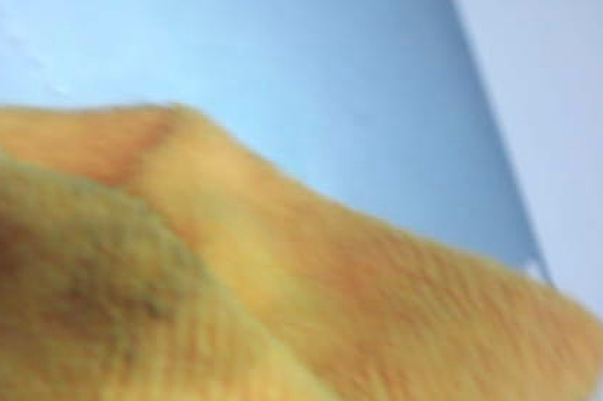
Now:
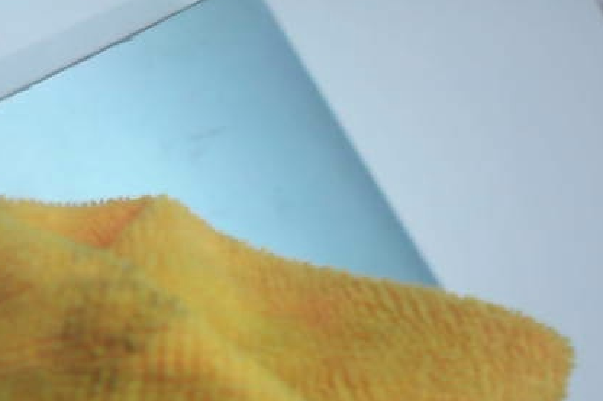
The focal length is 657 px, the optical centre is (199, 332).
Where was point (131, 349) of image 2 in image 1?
moved
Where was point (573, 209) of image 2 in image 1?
out of view
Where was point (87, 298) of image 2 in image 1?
moved
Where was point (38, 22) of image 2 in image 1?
out of view
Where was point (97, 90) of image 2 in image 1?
out of view
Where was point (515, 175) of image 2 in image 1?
out of view
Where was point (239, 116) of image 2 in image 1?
out of view
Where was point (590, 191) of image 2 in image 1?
out of view
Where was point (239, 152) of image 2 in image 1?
out of view
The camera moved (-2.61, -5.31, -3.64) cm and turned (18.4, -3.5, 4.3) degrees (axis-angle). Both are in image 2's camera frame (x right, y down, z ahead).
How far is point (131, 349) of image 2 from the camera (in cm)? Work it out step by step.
Same point in image 1: it moved, so can't triangulate
Depth by eye ≈ 8.2 cm
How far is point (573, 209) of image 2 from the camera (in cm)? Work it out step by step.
Same point in image 1: out of view, so can't triangulate
Depth by eye ≈ 27.6 cm
